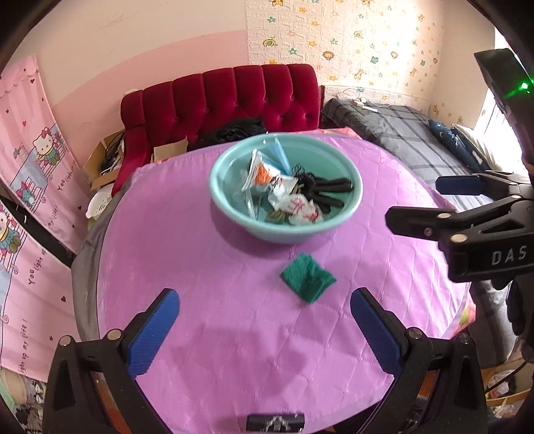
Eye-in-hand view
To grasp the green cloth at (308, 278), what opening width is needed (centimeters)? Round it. 7 cm
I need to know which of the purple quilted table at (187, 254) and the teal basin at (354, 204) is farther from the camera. the purple quilted table
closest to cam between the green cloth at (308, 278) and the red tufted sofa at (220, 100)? the green cloth
